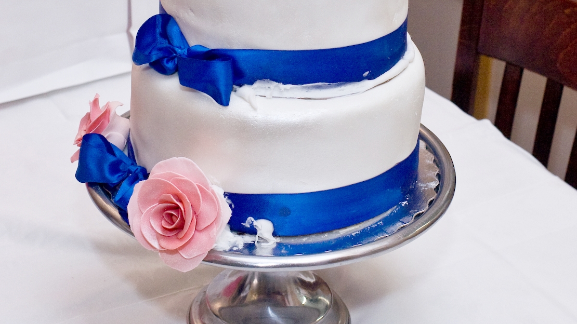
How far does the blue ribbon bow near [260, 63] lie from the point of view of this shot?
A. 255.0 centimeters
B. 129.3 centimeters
B

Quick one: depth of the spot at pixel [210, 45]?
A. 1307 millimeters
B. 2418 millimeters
A

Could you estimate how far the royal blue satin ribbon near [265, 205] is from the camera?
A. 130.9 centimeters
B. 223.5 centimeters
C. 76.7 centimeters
A

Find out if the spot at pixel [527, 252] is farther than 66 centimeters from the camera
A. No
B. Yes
B

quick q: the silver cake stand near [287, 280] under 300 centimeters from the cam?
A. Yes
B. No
A

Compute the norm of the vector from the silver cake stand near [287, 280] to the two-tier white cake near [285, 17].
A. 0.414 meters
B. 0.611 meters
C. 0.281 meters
C

